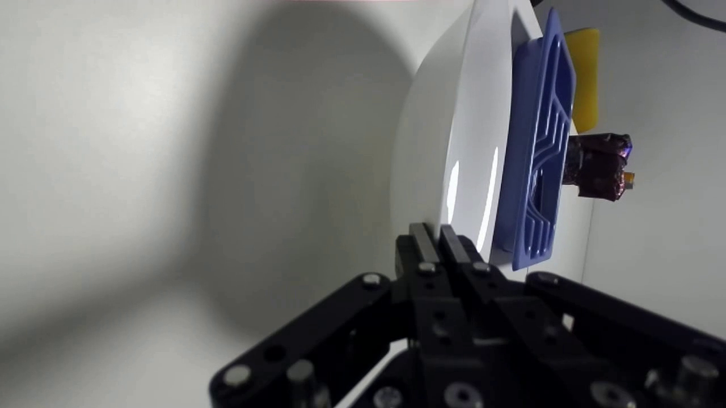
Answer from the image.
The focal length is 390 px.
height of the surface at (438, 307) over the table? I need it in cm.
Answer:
Its height is 11.4 cm.
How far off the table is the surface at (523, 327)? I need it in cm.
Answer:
It's 13.3 cm up.
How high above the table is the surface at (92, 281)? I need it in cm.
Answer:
Its height is 0.0 cm.
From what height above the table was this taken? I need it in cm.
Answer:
The camera is at 15.0 cm.
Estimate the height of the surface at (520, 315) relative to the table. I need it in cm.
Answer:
It's 13.1 cm up.
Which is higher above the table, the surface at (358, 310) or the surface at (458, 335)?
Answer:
The surface at (458, 335) is higher.
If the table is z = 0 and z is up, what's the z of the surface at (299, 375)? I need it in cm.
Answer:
Its height is 9.7 cm.
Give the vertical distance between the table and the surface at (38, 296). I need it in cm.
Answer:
Its height is 0.0 cm.
